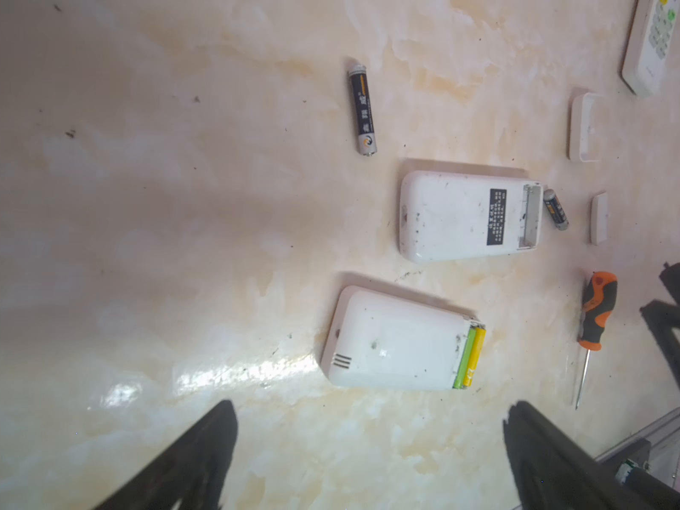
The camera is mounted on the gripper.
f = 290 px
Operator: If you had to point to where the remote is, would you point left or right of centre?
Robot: right
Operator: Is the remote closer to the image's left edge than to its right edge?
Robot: no
